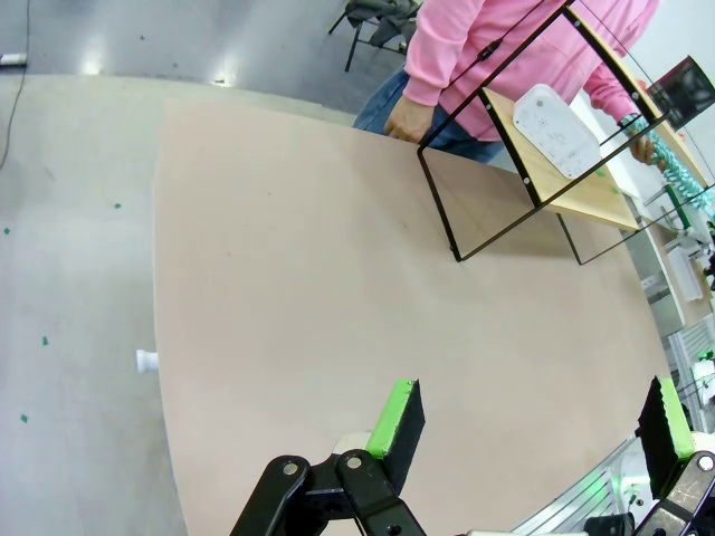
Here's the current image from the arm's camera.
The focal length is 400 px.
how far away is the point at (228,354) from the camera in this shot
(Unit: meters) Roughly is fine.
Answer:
The depth is 0.39 m.
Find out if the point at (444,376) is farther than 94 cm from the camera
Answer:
No
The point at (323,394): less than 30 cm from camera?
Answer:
No
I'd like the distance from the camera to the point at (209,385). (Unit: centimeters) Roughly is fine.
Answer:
The depth is 35 cm.
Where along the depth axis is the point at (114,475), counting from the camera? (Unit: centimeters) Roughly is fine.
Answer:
Roughly 88 cm.
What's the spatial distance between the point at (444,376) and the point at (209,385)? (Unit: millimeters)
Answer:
I'd say 326 mm.
